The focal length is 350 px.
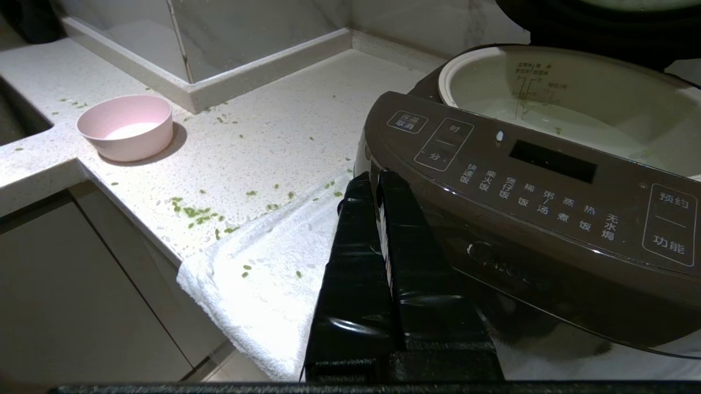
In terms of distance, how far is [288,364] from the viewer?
0.975 ft

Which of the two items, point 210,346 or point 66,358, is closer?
point 66,358

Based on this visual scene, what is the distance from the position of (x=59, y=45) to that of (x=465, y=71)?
85.9cm

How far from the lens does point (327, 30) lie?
2.454 ft

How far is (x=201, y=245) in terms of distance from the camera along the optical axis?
389 millimetres

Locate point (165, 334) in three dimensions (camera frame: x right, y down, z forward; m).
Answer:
(-0.438, 0.305, 0.839)

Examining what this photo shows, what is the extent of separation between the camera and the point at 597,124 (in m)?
0.393

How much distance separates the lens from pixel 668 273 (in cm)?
14.8

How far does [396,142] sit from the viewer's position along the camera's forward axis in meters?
0.210

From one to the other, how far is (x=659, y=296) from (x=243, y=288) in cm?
30.9

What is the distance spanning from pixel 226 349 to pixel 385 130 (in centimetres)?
100.6

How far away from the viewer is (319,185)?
45.1 cm

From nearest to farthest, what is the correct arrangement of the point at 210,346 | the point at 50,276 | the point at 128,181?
the point at 128,181 → the point at 50,276 → the point at 210,346

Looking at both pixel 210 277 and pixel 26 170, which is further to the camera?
pixel 26 170

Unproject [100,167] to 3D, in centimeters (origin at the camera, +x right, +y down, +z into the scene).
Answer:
(-33.8, -5.0, 47.8)

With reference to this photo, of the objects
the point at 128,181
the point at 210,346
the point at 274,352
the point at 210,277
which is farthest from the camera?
the point at 210,346

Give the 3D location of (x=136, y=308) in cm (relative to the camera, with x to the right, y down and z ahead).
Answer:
(-44.1, 21.4, 73.0)

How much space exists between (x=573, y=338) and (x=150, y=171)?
0.495 m

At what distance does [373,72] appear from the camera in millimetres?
723

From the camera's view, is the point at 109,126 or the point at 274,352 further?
the point at 109,126

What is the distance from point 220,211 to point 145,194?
4.08 inches

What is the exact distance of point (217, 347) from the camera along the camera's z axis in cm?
103.4

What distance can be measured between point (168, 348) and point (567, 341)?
0.925 m
